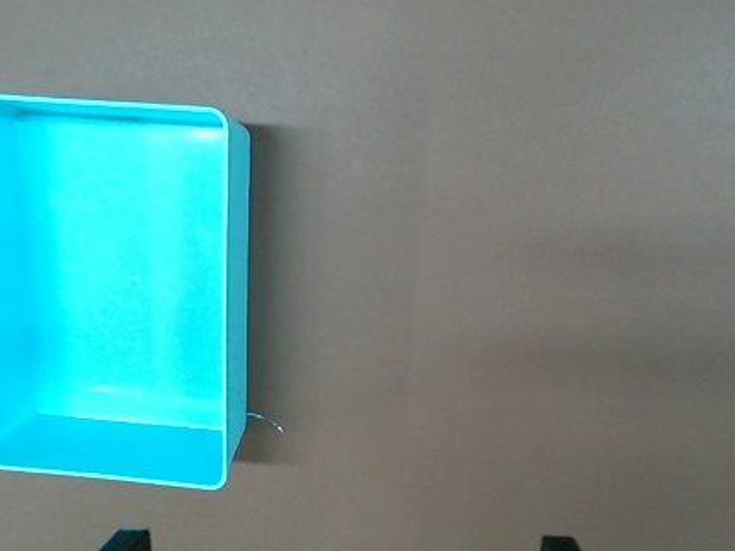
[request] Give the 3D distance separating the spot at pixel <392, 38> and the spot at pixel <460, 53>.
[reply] It comes to 61 millimetres.
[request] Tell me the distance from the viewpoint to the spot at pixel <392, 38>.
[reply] 590 millimetres, roughly.
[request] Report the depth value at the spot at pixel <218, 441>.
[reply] It's 650 millimetres away.
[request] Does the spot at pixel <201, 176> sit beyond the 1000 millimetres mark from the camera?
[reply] nope
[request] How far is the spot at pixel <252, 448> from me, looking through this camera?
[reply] Looks like 671 millimetres.
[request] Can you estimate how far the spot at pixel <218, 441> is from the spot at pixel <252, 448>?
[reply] The distance is about 39 millimetres.
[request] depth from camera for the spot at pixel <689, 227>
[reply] Close to 596 millimetres.
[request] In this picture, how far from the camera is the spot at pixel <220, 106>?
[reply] 613 millimetres or so.
